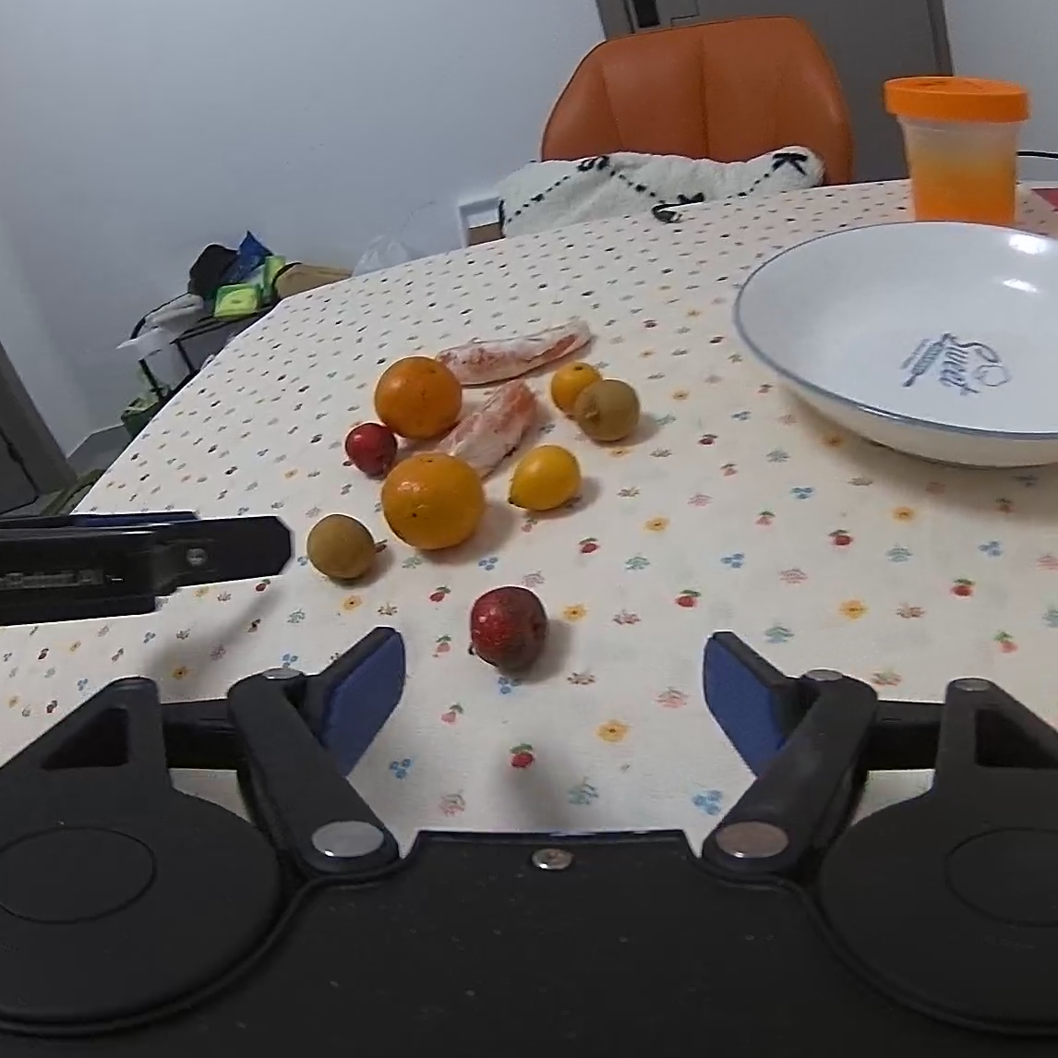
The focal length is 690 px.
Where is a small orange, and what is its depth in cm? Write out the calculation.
Location: (416, 397)
Edge pixels: (374, 397), (461, 397)
Size in pixels = 461 - 374 = 87 px
True size ≈ 4.2 cm
Depth = focal length * true size / size in pixels = 690 * 4.2 / 87 = 33.3 cm
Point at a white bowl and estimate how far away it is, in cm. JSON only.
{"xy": [949, 342], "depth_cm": 28.1}
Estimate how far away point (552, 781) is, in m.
0.17
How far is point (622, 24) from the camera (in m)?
1.41
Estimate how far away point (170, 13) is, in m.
1.44
